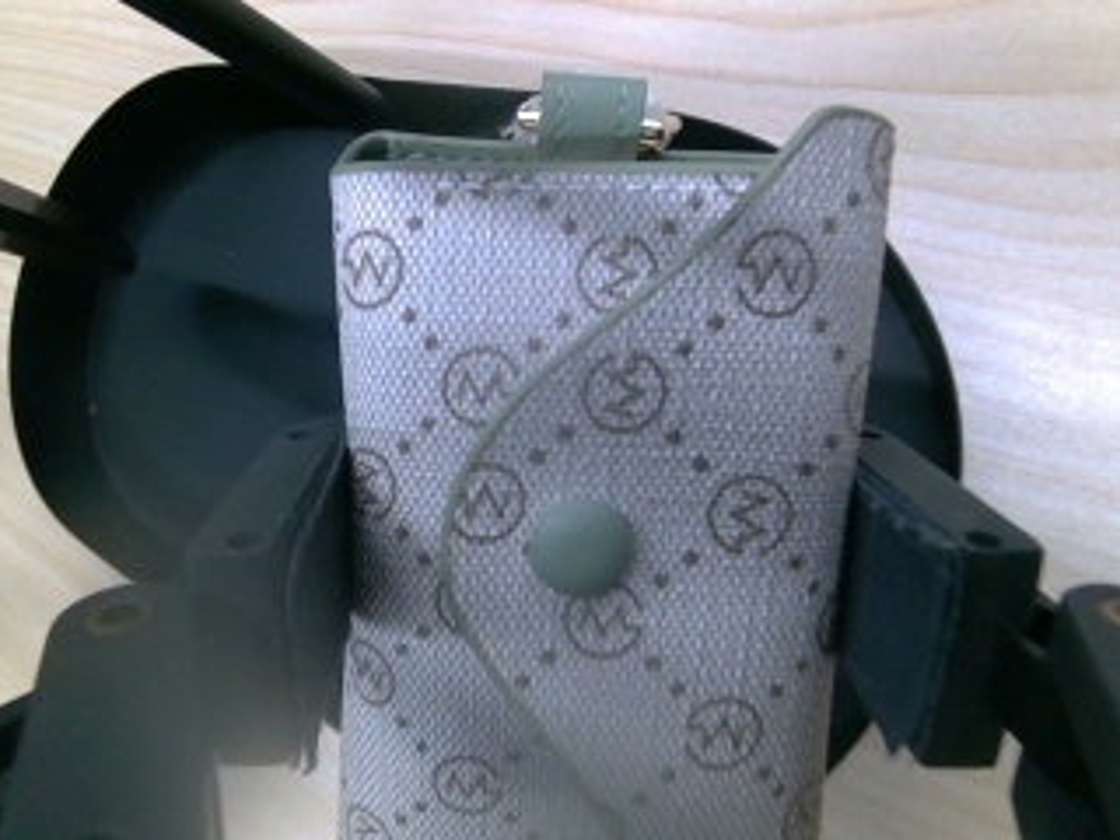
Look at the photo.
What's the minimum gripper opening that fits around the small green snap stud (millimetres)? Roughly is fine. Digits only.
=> 10
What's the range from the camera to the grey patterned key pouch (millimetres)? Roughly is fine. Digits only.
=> 73
